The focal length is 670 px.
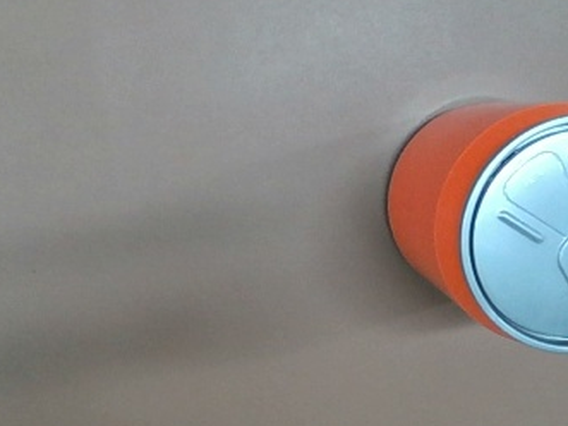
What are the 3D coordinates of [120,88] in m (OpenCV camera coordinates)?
(-0.151, -0.115, 0.611)

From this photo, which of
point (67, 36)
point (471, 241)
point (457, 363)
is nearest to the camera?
point (471, 241)

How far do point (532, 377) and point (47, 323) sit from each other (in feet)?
1.589

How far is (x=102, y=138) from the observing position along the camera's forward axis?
0.617m

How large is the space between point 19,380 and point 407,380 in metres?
0.387

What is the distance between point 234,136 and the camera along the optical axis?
62.1 centimetres

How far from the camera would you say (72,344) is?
0.645 m

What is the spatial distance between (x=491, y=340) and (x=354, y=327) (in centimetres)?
13.7

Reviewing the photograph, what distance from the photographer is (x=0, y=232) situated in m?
0.627

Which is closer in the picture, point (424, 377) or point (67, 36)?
point (67, 36)

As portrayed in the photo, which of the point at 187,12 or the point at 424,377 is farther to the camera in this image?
the point at 424,377

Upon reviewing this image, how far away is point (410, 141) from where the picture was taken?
606mm

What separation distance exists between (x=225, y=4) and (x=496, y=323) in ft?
1.188

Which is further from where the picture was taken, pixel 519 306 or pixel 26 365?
pixel 26 365

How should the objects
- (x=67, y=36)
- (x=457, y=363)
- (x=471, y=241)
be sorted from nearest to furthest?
1. (x=471, y=241)
2. (x=67, y=36)
3. (x=457, y=363)

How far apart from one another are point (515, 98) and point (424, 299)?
0.207 m

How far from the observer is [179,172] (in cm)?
62.4

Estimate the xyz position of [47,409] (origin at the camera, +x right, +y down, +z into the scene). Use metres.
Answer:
(-0.239, 0.198, 0.654)

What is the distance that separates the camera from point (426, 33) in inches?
24.16

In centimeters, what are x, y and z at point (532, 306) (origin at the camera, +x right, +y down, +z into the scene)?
(17.1, 6.5, 46.1)

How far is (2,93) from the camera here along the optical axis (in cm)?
60.9

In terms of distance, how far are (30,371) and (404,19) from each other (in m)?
0.494

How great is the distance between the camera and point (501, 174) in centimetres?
44.3
